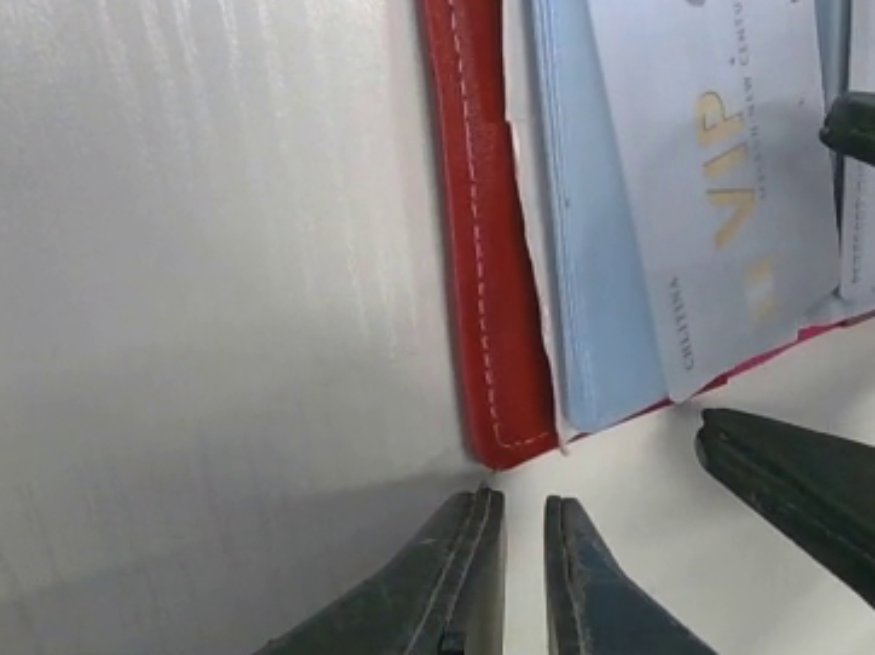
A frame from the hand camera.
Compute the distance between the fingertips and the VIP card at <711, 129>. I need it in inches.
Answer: Approximately 3.1 inches.
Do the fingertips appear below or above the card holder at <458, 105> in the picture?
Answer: Below.
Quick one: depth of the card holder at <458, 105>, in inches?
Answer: Approximately 5.6 inches.
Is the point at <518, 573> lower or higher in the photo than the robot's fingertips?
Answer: Lower.
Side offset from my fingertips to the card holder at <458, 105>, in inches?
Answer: Left 0.3 inches.
